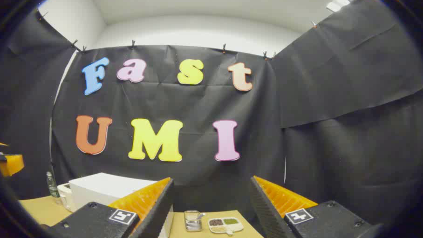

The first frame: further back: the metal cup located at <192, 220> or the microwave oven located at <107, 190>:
The metal cup
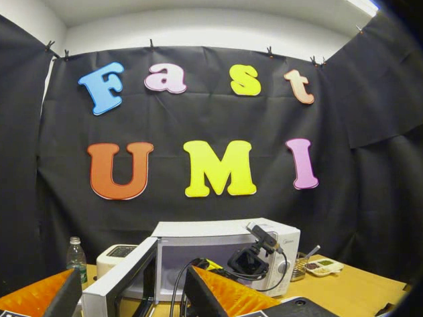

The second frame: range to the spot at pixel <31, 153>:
71.5 cm
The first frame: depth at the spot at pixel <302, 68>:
86.5 cm
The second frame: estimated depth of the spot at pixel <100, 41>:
142.6 cm
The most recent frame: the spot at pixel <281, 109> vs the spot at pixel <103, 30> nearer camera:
The spot at pixel <281, 109>
